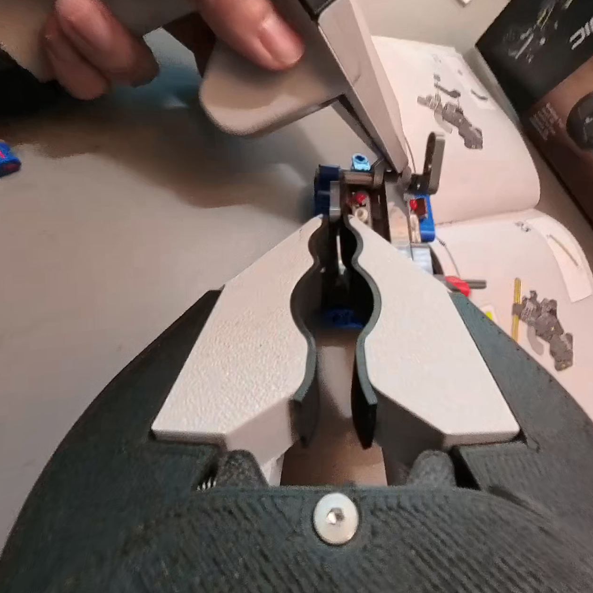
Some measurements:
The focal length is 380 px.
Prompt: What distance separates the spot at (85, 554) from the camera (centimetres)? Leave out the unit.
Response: 5.3

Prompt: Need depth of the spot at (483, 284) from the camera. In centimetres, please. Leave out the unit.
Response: 17.3

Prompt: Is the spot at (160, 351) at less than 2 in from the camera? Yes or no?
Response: No.

